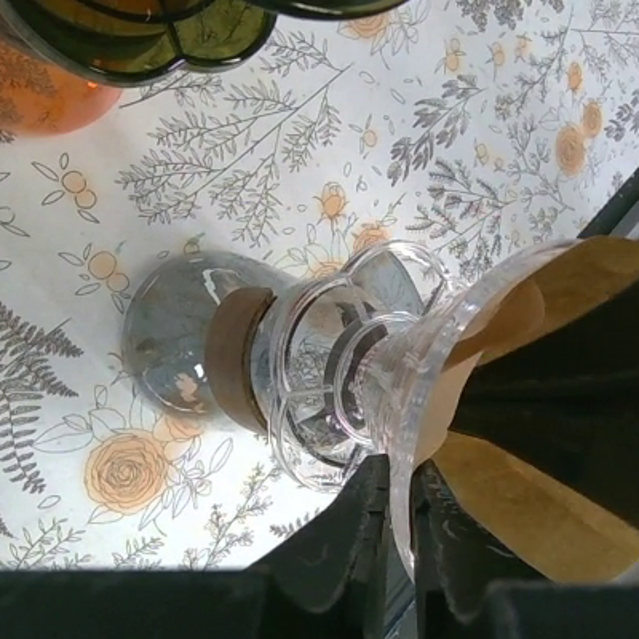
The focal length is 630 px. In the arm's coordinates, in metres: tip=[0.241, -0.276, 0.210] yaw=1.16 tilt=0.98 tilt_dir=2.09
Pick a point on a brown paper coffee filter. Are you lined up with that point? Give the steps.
Brown paper coffee filter: pixel (555, 527)
Going straight down, the gripper lands at: (398, 470)
Error right in the picture ≈ 0.049 m
Error up in the picture ≈ -0.023 m
Picture right, in the arm's axes = (cos(yaw), sin(yaw)) = (cos(1.16), sin(1.16)) = (0.399, 0.917)
Picture up, in the arm's axes = (-sin(yaw), cos(yaw)) = (-0.917, 0.399)
Move = error right × picture right + error up × picture up = 0.049 × (0.399, 0.917) + (-0.023) × (-0.917, 0.399) = (0.041, 0.036) m
Goal = tip + move = (0.241, -0.276) + (0.041, 0.036) = (0.282, -0.240) m
Length of the move = √(0.041² + 0.036²) = 0.055 m
Lined up (within 0.02 m)? 0.055 ≥ 0.02, so no
